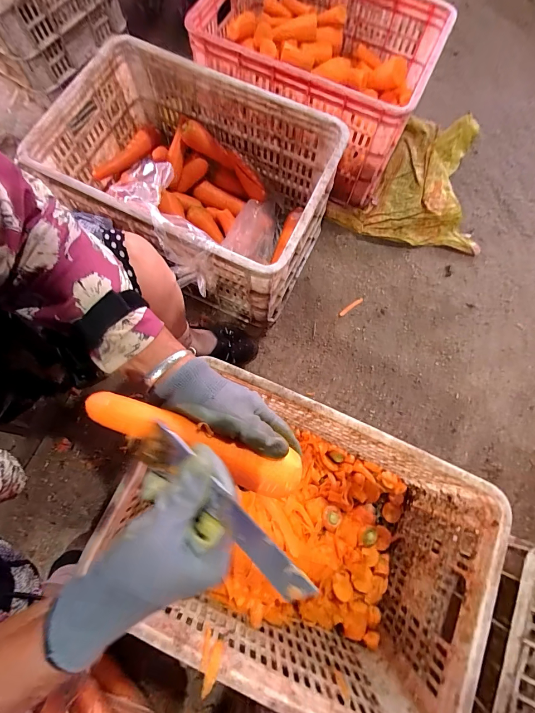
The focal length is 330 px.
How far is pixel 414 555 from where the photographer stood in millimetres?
599

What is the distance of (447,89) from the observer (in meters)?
1.00

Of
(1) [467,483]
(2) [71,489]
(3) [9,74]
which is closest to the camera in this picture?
(1) [467,483]

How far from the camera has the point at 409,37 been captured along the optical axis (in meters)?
0.78

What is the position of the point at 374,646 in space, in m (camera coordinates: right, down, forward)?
(0.189, 0.512, 0.582)

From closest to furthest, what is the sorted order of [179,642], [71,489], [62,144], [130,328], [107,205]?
[130,328]
[179,642]
[107,205]
[62,144]
[71,489]

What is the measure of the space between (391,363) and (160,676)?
0.79m

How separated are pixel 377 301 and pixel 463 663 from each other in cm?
67.4

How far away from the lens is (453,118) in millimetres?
971

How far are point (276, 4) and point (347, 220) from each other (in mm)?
530

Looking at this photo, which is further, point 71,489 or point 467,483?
point 71,489

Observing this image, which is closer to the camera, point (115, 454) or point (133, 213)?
point (133, 213)

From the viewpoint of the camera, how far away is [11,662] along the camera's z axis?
212mm

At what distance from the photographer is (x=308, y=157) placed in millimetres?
698

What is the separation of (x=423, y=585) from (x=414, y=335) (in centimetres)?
52.1

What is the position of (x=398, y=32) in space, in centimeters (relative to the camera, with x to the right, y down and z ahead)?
(31.0, -77.1, 78.3)

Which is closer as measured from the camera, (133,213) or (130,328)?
(130,328)

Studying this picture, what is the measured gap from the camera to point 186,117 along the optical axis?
737 millimetres

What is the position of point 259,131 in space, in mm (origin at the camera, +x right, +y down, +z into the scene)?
(-17, -474, 696)

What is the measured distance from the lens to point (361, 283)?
33.34 inches

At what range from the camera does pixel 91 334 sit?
30.4 cm

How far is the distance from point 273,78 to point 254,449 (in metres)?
0.75

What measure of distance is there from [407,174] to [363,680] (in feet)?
3.55
